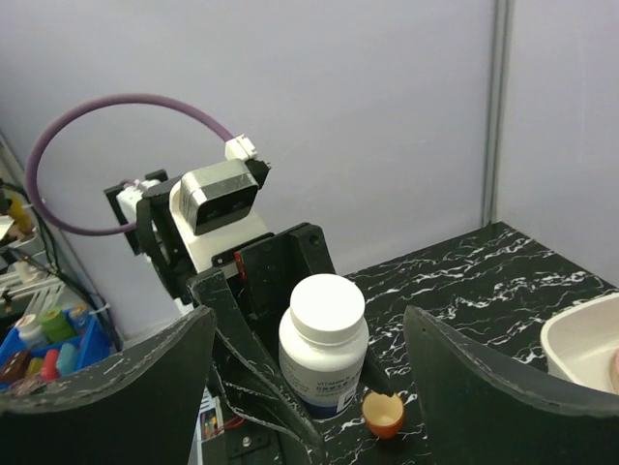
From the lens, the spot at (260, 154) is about 80.3 centimetres away.
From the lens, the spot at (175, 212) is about 24.4 centimetres away.
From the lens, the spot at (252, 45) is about 69.4 centimetres away.
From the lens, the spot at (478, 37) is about 81.9 centimetres away.
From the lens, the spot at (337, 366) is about 18.5 centimetres away.
